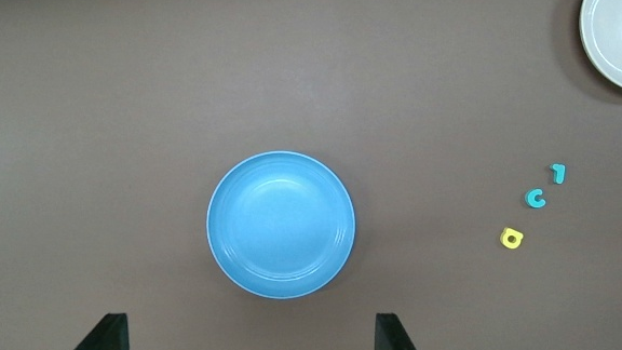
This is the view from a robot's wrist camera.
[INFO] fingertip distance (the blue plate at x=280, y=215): 0.408 m
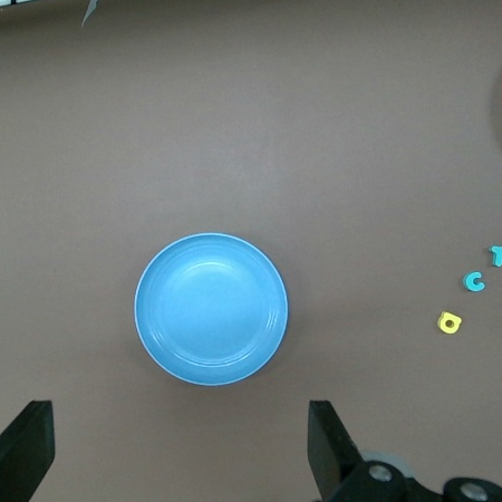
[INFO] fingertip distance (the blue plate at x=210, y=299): 0.408 m
